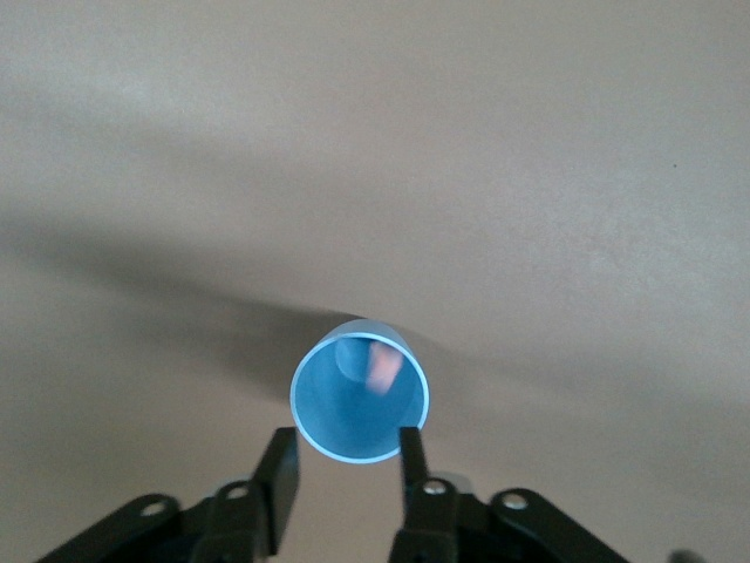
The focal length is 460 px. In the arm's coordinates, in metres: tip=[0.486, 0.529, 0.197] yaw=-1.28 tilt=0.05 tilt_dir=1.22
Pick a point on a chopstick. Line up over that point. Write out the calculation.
Chopstick: pixel (381, 365)
Going straight down, the gripper lands at: (371, 340)
Error right in the image: about 0.007 m
Error up in the image: about -0.018 m
Image right, in the arm's axes = (cos(yaw), sin(yaw)) = (cos(-1.28), sin(-1.28)) = (0.287, -0.958)
Image up, in the arm's axes = (-sin(yaw), cos(yaw)) = (0.958, 0.287)
Move = error right * image right + error up * image up = 0.007 * (0.287, -0.958) + (-0.018) * (0.958, 0.287) = (-0.015, -0.012) m
Goal = tip + move = (0.486, 0.529) + (-0.015, -0.012) = (0.471, 0.517) m
Distance to move = sqrt((-0.015)^2 + (-0.012)^2) = 0.019 m
Lined up before the move (within 0.02 m)? 0.019 < 0.02, so yes
